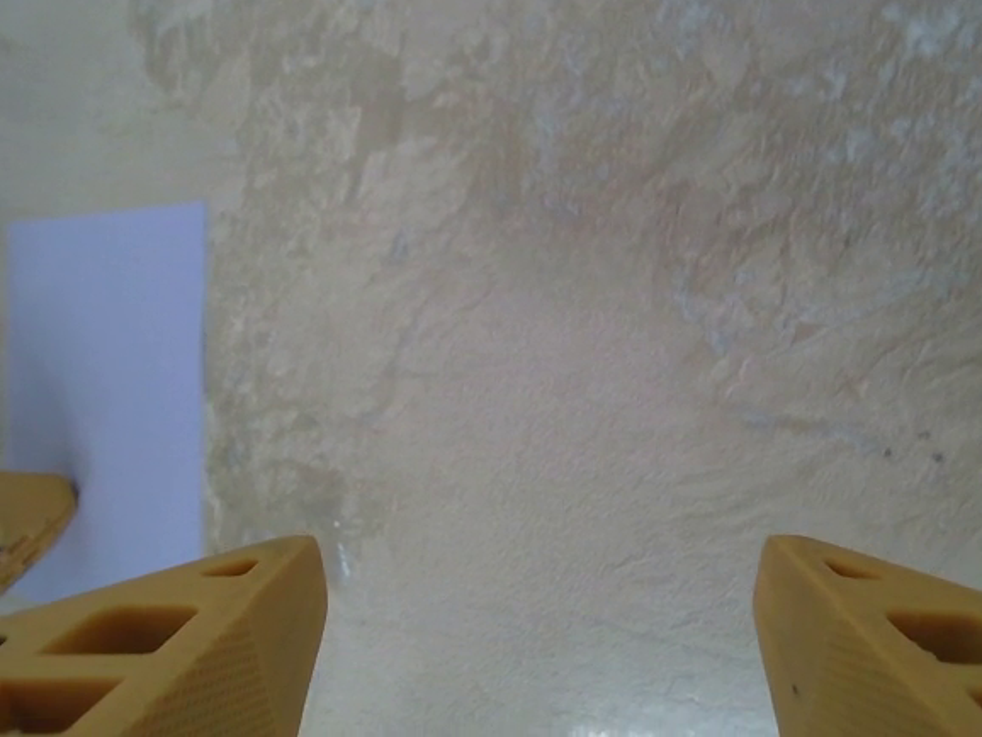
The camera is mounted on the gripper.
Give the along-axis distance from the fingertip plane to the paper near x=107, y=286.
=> 0.200 metres.
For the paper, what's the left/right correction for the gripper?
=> Left: 0.193 metres.
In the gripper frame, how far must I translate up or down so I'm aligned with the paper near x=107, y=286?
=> Down: 0.044 metres.
